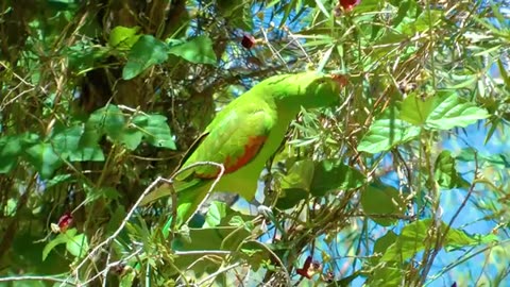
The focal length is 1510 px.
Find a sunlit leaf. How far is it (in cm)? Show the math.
Location: (453, 113)
Edge pixels: (428, 115), (486, 111)
Size in pixels = sqrt((486 - 428)**2 + (115 - 111)**2) = 58 px
True size ~ 7.5 cm
Distance = focal length * true size / size in pixels = 1510 * 7.5 / 58 = 195.3 cm
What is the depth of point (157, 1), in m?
2.459
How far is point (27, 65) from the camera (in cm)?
251.0
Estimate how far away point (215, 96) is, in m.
2.630
